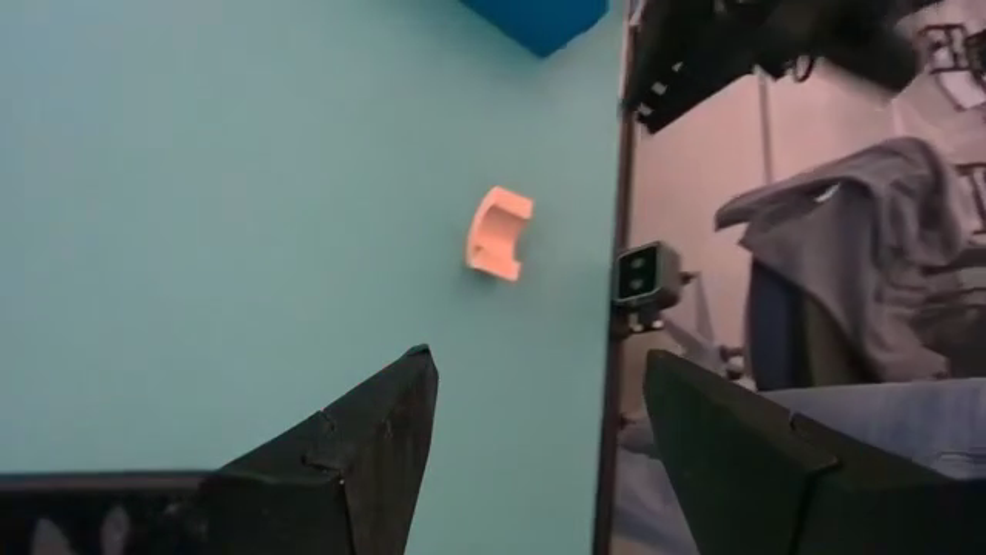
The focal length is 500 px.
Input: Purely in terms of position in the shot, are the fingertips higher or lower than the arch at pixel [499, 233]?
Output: lower
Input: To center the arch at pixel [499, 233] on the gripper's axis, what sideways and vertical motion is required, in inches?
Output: left by 0.4 and down by 1.2
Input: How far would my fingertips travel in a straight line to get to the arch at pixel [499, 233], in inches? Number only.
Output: 9.2
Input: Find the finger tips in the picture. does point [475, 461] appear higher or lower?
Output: lower
